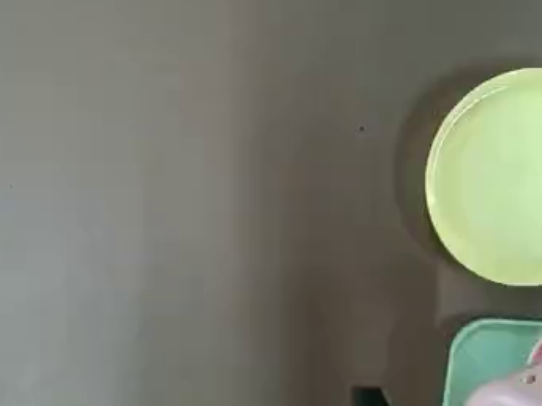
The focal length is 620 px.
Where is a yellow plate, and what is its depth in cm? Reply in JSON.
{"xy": [531, 171], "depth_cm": 52.7}
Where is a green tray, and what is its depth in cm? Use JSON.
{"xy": [490, 349], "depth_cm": 54.4}
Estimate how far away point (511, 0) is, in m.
0.514
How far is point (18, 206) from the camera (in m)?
0.519
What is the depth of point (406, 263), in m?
0.536
